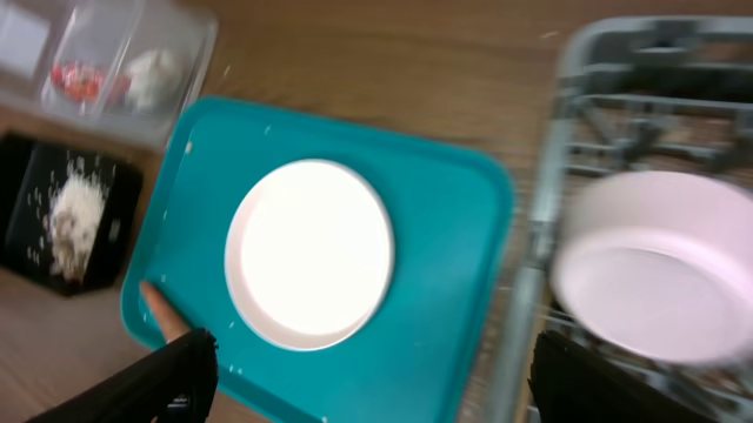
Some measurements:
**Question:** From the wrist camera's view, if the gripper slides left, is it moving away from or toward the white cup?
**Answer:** away from

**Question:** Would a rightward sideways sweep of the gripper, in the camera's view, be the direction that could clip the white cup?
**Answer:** yes

